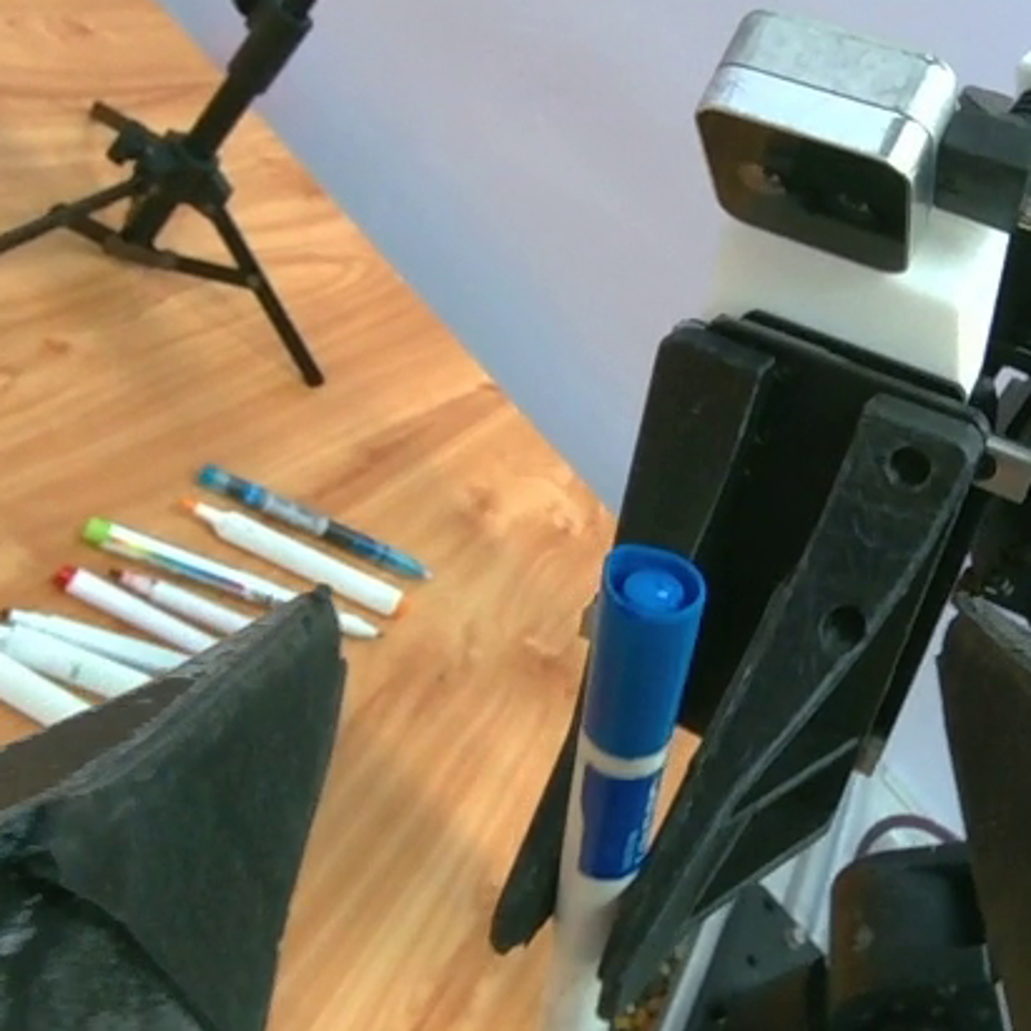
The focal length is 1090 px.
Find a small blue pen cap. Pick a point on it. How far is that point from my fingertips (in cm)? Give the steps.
Where the fingertips would meet: at (644, 621), depth ~ 14.9 cm
Small blue pen cap: at (653, 595), depth ~ 15.7 cm
Ahead = object depth - fingertip depth = 15.7 - 14.9 = 0.8 cm
Right of the fingertips ~ 0.1 cm
Down from the fingertips ~ -0.3 cm
Total distance = sqrt(ahead**2 + right**2 + down**2) = sqrt(0.8**2 + 0.1**2 + (-0.3)**2) = 0.9 cm
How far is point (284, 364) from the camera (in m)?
0.561
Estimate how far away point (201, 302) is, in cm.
54.1
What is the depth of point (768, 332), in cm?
21.8
